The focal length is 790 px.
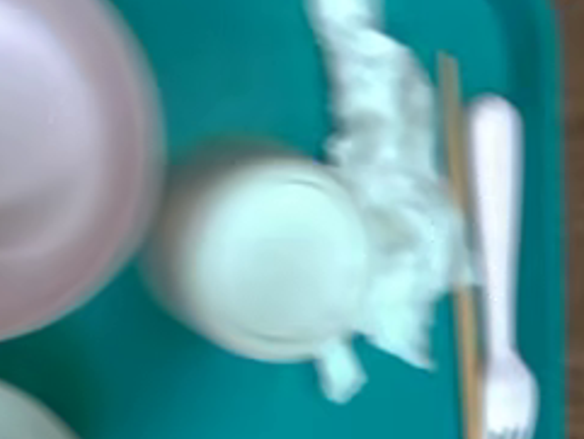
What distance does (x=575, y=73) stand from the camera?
1.068 feet

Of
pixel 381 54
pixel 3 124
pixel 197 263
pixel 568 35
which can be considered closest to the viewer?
pixel 197 263

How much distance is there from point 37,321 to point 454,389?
0.560ft

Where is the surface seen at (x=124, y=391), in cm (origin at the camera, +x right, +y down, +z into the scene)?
(-6.1, 6.4, 29.1)

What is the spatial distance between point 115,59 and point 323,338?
10.4 centimetres

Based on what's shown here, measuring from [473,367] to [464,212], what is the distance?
6.5 cm

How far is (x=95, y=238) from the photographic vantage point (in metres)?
0.256

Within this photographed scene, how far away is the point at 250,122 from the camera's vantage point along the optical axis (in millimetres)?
294

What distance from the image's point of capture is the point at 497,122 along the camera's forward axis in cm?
30.8

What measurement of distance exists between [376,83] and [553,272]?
4.19 inches

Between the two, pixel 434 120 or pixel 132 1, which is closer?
pixel 132 1

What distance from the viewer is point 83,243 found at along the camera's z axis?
25.9 centimetres

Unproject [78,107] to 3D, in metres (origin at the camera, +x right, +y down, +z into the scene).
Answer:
(-0.069, -0.036, 0.267)

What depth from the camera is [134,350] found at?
0.955ft

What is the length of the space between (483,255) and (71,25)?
173mm

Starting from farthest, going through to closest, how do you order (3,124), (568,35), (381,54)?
(568,35)
(381,54)
(3,124)

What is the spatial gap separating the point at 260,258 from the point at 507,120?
0.143 meters

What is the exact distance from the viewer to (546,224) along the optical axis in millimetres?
312

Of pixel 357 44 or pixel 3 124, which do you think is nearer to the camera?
pixel 3 124

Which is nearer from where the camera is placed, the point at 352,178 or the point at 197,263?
the point at 197,263

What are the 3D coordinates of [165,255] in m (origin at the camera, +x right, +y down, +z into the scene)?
(-0.036, 0.011, 0.232)

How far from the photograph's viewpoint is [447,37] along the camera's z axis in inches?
12.05

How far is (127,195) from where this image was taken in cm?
24.9
